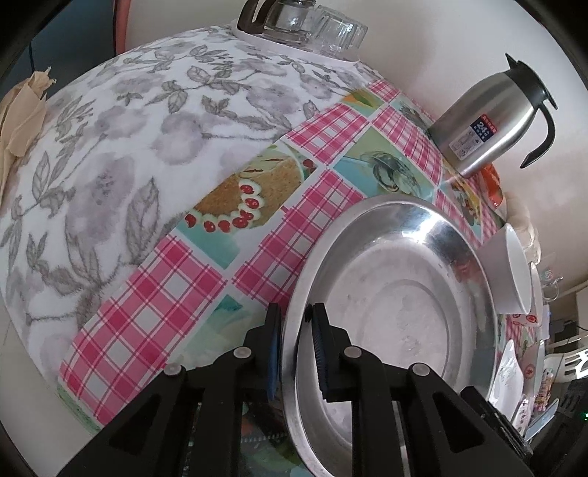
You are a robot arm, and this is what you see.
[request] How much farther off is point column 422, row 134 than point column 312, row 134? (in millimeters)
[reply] By about 105 mm.
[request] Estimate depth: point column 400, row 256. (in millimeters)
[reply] Its depth is about 171 mm.
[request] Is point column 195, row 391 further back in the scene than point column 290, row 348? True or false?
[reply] false
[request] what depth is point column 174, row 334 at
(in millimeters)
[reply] It's 104 mm away.
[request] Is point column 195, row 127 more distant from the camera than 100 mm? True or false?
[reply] true
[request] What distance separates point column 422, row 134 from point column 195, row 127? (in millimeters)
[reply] I'd say 347 mm.
